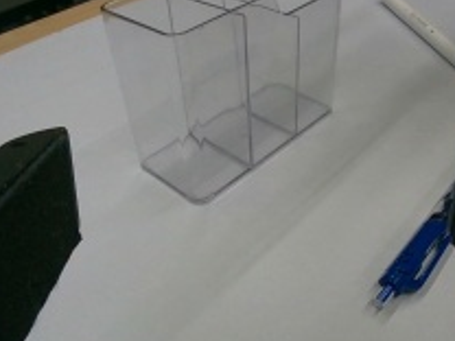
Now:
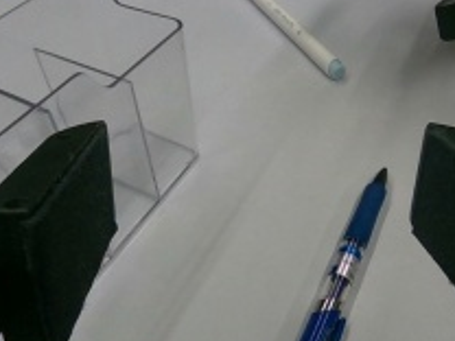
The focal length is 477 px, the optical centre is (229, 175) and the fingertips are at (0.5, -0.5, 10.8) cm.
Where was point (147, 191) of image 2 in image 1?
[286, 128]
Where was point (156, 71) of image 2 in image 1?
[315, 19]
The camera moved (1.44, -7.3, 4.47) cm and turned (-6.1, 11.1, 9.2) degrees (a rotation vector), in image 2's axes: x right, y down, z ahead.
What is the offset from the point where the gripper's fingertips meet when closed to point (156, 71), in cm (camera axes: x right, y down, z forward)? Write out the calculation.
In image 1: (315, 19)
Lens distortion: small
Without the rotation = (315, 19) rotated by (6.1, -11.1, -9.2) degrees = (193, -42)
Shift in y = -42 - 71 = -113 px
Pixels from centre = -42 - 175 = -217 px
Depth = (focal length × move down - pixels from centre × move ahead) / shift = (477 × (-7.3) - (-217) × 4.47) / (-113) = (-3482.1 - (-969.99)) / (-113) = -2512.11 / (-113) = 22.2 cm
Right of the camera = (x - centre x) × depth / focal length = (156 - 229) × 22.2 / 477 = -3.4 cm
Down from the camera = (y - centre y) × depth / focal length = (71 - 175) × 22.2 / 477 = -4.8 cm
From the fingertips = (right, down, depth) - fingertips = (-3.4, -4.8, 22.2) - (0.5, -0.5, 10.8) = (-3.9, -4.3, 11.4) cm
Between the fingers? no
